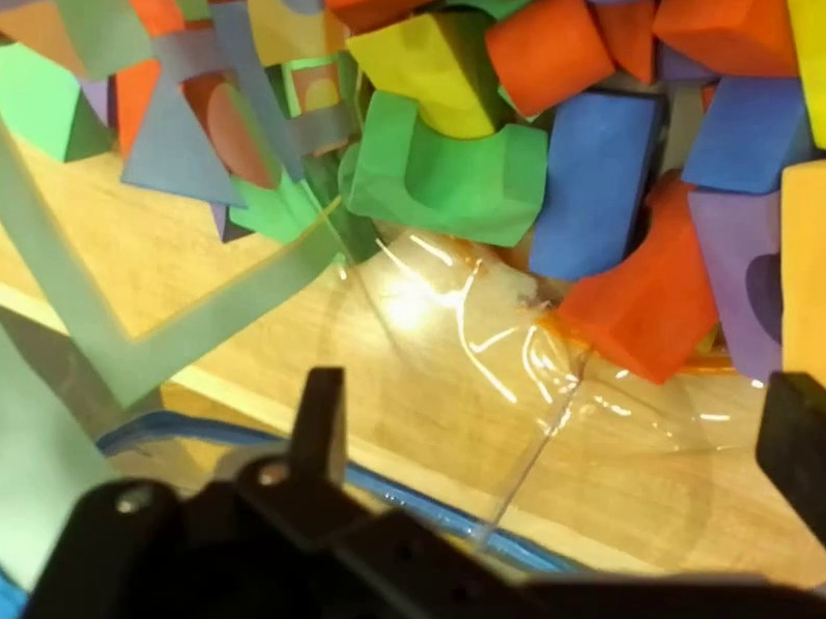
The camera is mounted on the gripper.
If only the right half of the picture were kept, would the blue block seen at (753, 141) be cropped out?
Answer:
no
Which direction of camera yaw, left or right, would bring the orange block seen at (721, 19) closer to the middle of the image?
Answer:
right
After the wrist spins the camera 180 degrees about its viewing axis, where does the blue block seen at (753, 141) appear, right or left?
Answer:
left
